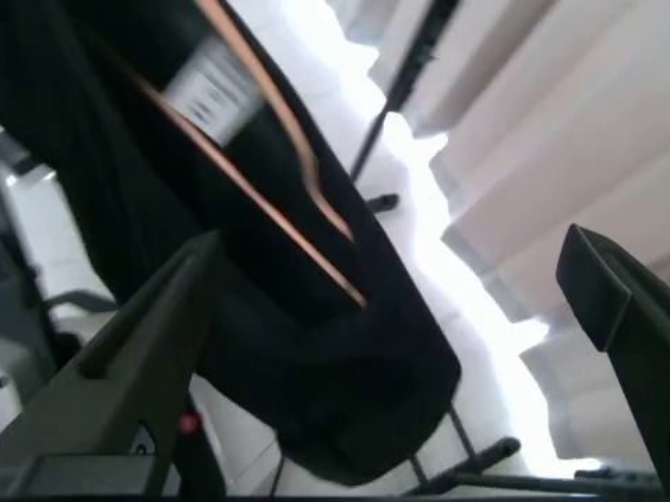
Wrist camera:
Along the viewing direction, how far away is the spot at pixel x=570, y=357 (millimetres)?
1064

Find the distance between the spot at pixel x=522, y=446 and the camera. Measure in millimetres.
1077

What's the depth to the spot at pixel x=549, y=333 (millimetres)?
1106

